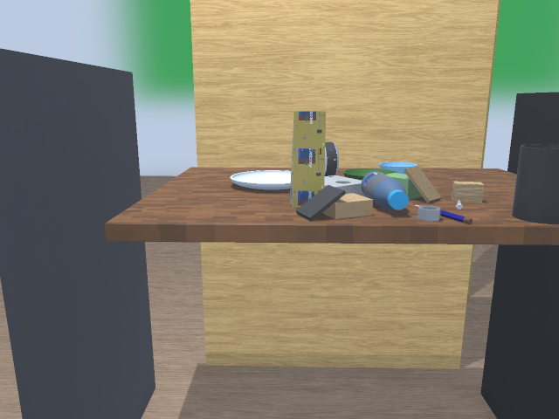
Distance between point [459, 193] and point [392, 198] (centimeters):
18.3
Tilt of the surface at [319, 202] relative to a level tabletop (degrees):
33
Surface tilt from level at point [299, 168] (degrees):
90
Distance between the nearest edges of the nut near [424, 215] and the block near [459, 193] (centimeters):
12.7
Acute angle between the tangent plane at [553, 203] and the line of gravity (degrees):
0
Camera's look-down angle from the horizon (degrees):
14
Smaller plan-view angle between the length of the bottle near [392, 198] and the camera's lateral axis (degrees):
86
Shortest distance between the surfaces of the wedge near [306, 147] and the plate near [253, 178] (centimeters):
6.4
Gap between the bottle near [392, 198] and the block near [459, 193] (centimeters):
11.1
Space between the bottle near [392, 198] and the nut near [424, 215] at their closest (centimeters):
1.7
